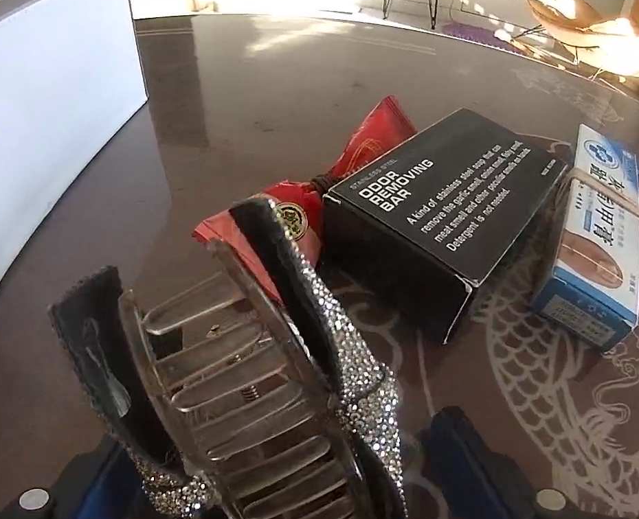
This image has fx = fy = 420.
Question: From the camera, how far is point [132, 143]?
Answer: ~227 mm.

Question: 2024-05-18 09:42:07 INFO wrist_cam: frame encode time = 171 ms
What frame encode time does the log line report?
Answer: The log line reports a frame encode time of 171 ms.

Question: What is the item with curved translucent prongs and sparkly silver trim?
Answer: A hair claw clip

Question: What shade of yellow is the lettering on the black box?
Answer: White

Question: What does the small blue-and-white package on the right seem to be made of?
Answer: It seems to be made of thin cardboard.

